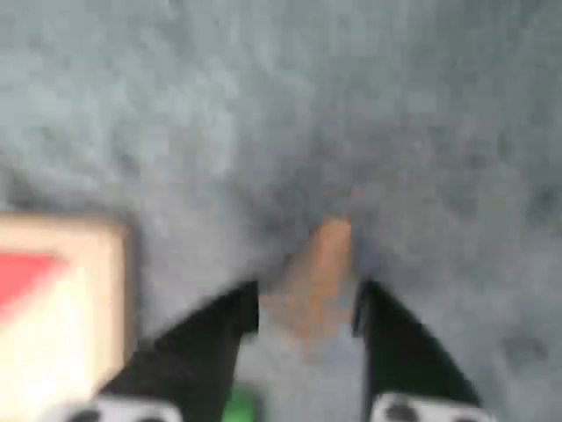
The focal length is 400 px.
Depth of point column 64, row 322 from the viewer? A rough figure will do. 128 mm.
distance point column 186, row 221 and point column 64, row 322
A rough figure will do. 54 mm.
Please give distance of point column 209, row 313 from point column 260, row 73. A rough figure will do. 61 mm.
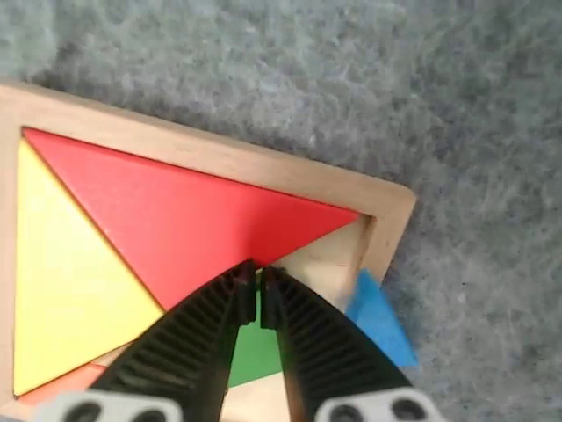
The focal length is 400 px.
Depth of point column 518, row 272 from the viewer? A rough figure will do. 135 mm.
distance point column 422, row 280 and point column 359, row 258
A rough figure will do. 25 mm.
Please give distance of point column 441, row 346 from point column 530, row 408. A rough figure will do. 49 mm.
